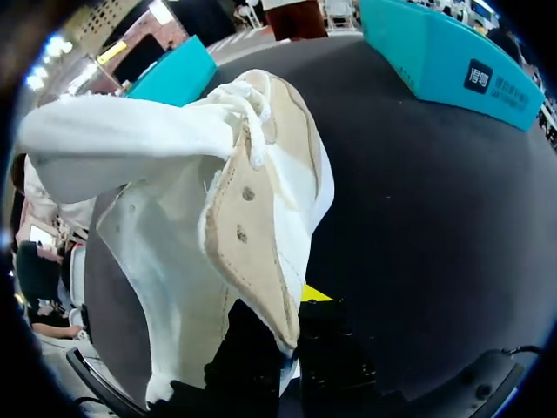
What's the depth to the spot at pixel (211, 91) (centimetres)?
about 31.6 centimetres
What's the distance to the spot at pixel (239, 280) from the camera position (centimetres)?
about 5.7 centimetres
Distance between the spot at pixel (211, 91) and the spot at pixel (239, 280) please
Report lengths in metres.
about 0.426 metres
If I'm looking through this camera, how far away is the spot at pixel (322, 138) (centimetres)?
about 19.0 centimetres
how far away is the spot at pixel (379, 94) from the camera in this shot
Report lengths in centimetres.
about 19.3 centimetres
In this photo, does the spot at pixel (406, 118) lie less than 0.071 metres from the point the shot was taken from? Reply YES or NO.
NO
